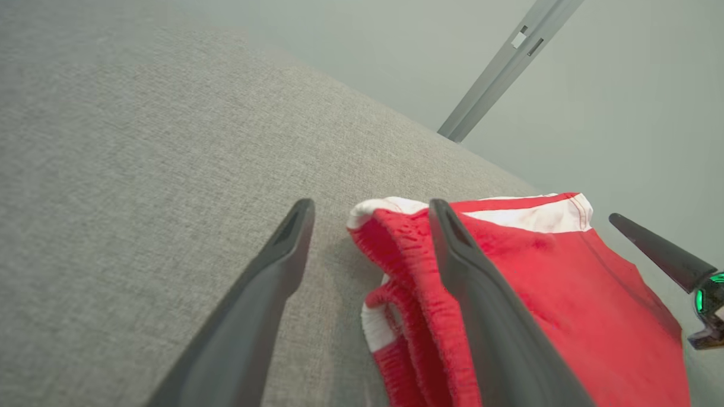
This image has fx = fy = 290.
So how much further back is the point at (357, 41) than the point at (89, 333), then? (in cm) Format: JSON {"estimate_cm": 45.9}
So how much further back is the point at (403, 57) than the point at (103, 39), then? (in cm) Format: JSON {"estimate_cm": 37.8}
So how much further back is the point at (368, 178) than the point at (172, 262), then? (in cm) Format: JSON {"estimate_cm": 8.9}
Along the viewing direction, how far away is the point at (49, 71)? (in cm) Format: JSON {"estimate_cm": 14.8}
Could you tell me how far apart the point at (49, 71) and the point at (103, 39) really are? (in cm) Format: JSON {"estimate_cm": 5.2}
